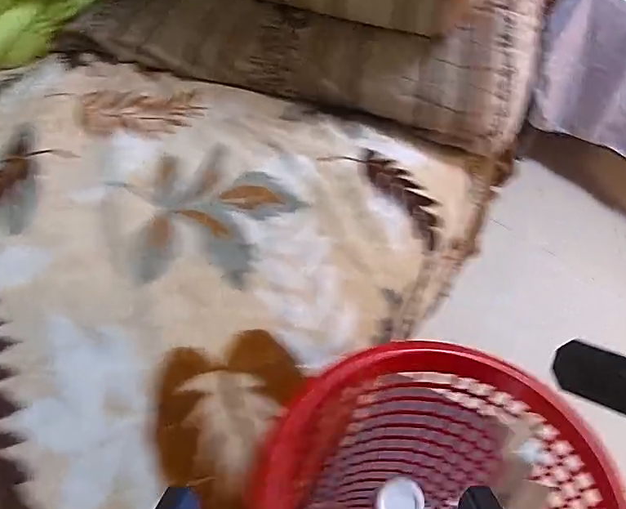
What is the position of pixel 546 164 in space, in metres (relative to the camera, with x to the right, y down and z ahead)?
(0.903, -0.391, 1.820)

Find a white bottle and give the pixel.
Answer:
[401, 505]

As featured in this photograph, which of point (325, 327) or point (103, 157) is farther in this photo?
point (103, 157)

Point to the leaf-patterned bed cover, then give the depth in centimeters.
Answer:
[48, 279], 27.3 centimeters

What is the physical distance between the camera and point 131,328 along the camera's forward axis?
0.840ft

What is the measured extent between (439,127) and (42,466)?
1.530 feet

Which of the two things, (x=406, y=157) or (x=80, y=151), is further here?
(x=406, y=157)

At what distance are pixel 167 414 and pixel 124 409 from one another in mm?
21

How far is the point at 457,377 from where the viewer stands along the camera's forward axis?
28.3cm

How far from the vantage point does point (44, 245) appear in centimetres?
29.6

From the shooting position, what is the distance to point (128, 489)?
19.0 cm

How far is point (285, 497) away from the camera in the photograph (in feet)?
0.628

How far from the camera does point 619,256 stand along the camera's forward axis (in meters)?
1.412

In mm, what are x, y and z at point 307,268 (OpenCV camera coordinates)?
(-4, 9, 333)

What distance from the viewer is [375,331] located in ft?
1.073

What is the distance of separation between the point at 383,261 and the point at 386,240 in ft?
0.081

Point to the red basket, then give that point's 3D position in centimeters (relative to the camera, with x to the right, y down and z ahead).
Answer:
(607, 475), at (17.2, 11.9, 23.4)

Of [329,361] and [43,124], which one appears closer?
[329,361]

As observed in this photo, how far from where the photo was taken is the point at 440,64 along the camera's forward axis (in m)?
0.492

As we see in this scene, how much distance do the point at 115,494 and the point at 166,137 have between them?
328 millimetres
